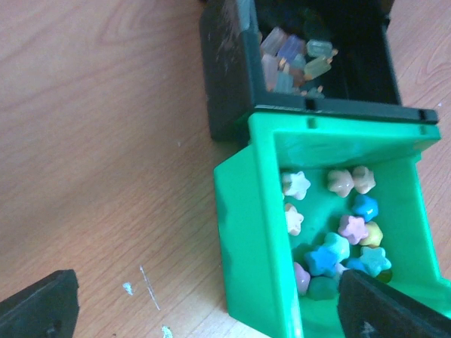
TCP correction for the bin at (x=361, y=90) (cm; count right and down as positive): [13.8, -3.5]
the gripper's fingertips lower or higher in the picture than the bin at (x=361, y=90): lower
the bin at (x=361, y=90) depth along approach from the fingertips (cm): 20.3
